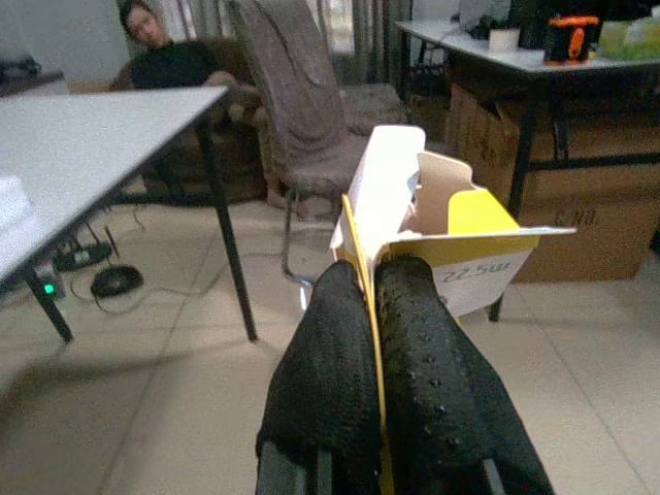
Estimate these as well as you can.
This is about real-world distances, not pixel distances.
<question>what is distance between pixel (263, 31) and pixel (287, 179)</question>
<answer>about 39.8 cm</answer>
<question>Any idea how far pixel (117, 193) is from pixel (314, 27)?</question>
<answer>about 101.6 cm</answer>
<question>What's the z-distance of pixel (287, 179) from the camera?</question>
<answer>about 121.8 cm</answer>
